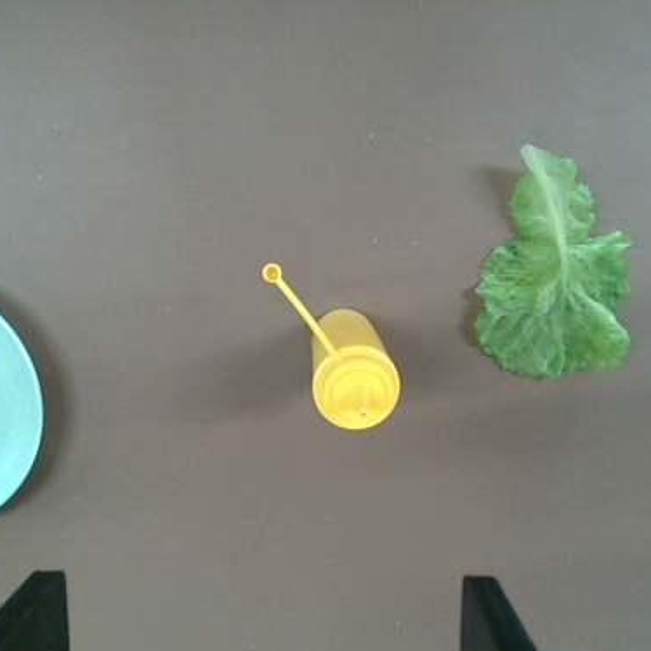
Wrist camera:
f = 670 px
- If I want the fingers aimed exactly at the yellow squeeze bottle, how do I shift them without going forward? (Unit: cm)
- 3.4 cm right and 2.1 cm up, roughly.
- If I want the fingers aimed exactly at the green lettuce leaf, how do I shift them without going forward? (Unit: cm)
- 18.1 cm right and 6.3 cm up, roughly.
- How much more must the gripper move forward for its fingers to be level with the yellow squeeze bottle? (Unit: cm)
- Approximately 19.6 cm.
